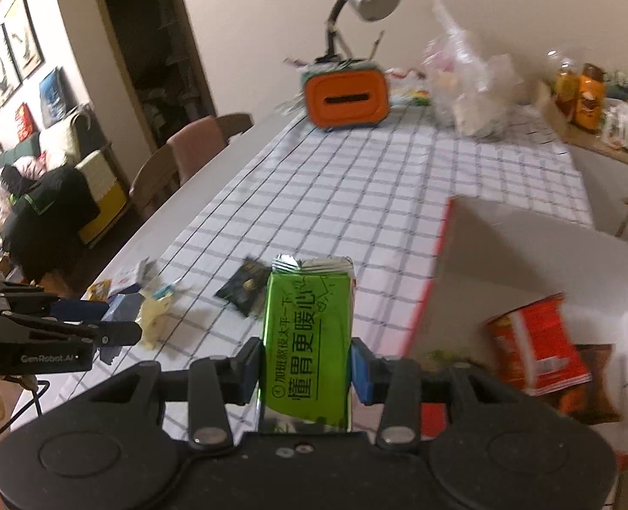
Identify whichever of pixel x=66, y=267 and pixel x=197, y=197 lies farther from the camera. pixel x=66, y=267
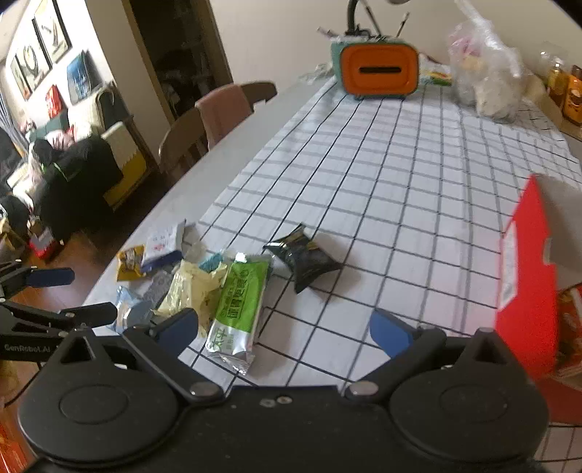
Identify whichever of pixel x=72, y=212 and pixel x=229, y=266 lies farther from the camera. pixel x=72, y=212
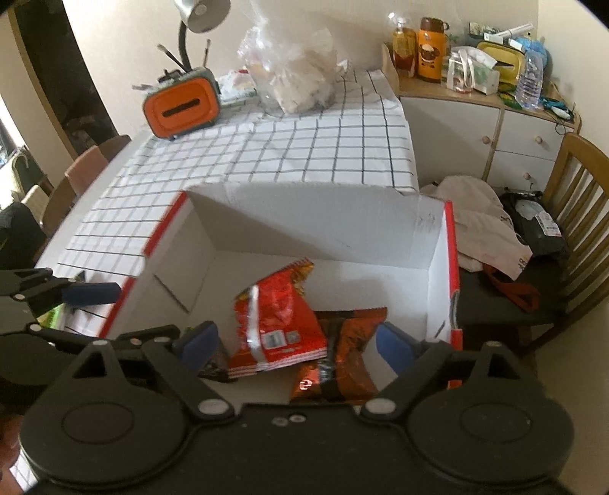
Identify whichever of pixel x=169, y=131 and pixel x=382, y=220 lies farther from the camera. pixel x=169, y=131
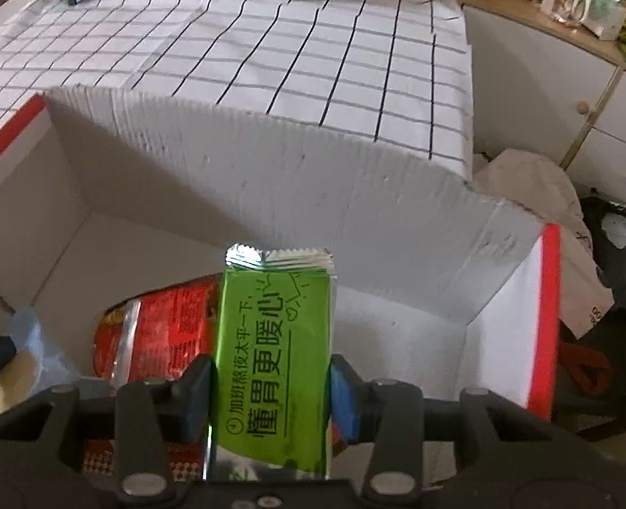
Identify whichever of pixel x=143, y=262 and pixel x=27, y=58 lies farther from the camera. pixel x=27, y=58
